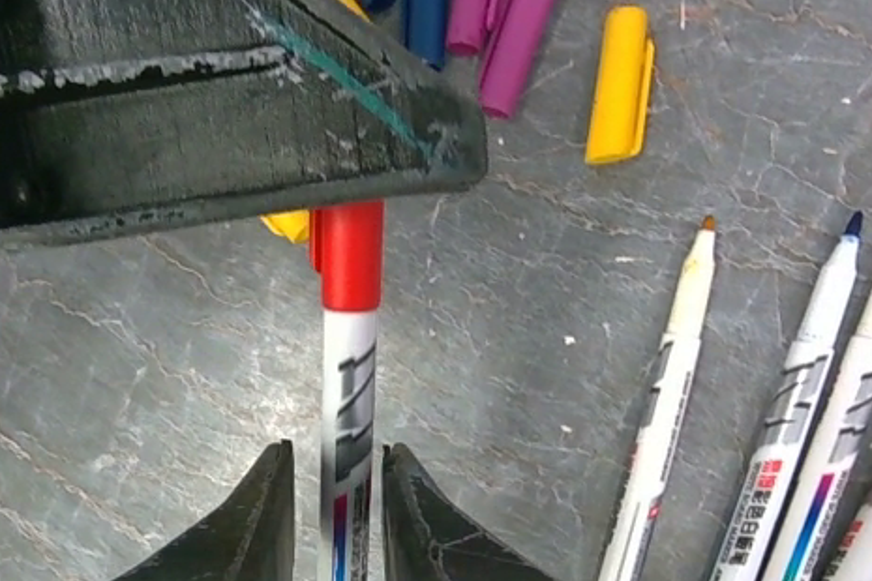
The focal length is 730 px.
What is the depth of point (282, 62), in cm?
11.0
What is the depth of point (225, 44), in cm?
10.9
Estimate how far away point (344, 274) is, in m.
0.130
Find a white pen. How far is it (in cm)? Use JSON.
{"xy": [681, 336], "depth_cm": 19.6}
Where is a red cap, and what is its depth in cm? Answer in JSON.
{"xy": [349, 231], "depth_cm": 12.7}
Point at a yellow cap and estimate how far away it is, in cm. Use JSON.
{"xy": [629, 49], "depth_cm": 19.7}
